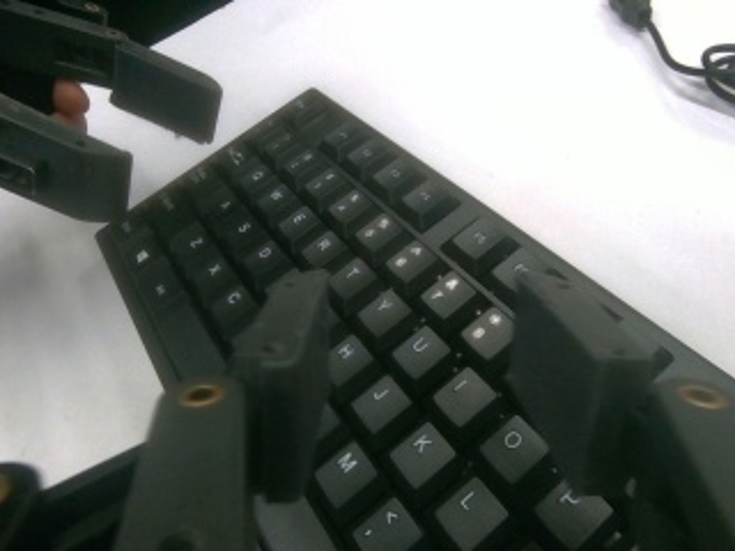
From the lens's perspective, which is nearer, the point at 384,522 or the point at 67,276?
the point at 384,522

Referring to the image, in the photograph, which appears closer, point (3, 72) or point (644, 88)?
point (3, 72)

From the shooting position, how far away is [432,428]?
134mm

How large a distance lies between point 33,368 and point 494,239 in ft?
0.639

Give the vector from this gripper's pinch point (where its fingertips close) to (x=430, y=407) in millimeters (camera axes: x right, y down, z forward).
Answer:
(7, 29, 28)

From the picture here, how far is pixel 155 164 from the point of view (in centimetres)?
27.5

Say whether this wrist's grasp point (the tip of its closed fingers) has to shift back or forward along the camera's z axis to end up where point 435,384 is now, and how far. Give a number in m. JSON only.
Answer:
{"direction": "forward", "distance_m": 0.031}

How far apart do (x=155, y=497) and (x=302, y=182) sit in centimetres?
16.9

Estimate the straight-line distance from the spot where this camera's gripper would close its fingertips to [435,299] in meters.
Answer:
0.046

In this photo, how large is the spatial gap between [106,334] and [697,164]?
24.9cm

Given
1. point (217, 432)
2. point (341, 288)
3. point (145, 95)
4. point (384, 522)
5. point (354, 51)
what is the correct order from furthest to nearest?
point (354, 51)
point (145, 95)
point (341, 288)
point (384, 522)
point (217, 432)

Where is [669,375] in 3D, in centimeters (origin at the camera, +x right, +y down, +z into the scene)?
(7.7, 2.6, 12.5)

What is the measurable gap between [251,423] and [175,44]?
14.32 inches

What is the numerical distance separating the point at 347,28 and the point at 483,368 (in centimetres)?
25.6

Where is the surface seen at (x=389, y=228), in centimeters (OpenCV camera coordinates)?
(0.8, -1.7, 17.9)

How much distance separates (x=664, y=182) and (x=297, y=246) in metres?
0.143

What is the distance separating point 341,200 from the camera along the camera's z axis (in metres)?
0.193

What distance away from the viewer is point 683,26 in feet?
0.793

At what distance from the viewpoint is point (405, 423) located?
0.139m

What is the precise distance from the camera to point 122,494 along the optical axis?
0.208ft

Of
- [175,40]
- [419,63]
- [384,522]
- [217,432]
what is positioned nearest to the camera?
[217,432]

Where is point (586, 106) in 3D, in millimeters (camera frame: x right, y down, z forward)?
(100, -77, 224)

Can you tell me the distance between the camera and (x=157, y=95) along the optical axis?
0.189 meters

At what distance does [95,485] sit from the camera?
2.43 inches

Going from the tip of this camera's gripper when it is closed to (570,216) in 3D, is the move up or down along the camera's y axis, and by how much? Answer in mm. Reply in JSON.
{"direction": "up", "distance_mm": 31}

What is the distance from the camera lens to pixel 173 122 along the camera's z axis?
0.195 metres

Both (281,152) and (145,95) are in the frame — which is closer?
(145,95)
